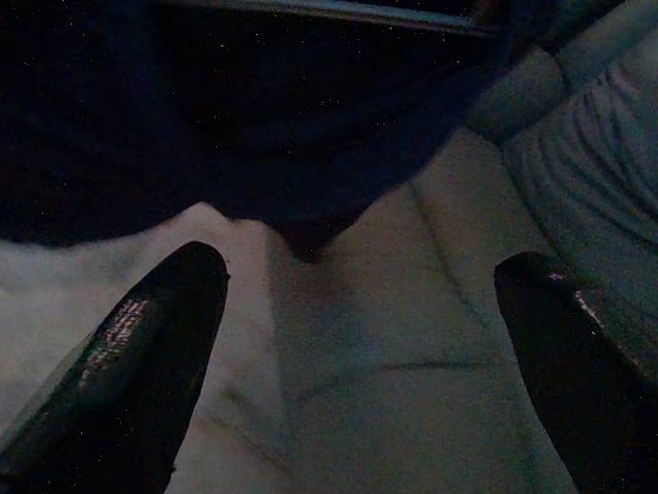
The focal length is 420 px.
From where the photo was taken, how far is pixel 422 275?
0.502 meters

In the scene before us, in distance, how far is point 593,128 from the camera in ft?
2.363

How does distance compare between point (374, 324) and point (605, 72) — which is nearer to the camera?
point (374, 324)

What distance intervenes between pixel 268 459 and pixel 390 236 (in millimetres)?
460

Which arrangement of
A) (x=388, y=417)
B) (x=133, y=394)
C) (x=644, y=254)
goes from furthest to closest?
(x=644, y=254)
(x=388, y=417)
(x=133, y=394)

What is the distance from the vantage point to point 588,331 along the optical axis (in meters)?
0.068

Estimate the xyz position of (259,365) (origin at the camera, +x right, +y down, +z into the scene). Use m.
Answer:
(-0.134, 0.234, 0.795)

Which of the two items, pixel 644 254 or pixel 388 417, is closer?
pixel 388 417

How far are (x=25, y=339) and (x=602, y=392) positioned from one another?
841 mm

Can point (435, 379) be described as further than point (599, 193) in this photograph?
No

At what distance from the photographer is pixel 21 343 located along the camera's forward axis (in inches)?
26.81

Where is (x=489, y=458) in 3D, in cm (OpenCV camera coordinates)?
(15.6, 20.7, 39.7)

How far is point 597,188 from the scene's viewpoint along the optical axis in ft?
2.246

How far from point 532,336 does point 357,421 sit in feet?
1.128

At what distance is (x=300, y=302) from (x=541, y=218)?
1.568ft

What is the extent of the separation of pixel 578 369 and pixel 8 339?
0.845 m

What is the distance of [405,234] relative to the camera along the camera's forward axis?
1.743 feet

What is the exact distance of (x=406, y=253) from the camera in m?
0.513

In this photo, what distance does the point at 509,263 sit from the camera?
10.1 cm

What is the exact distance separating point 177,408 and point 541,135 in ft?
2.847

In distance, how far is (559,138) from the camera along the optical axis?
2.477 ft

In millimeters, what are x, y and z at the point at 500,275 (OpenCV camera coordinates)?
(43, 8, 104)

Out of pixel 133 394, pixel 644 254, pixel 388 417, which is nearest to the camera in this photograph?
pixel 133 394
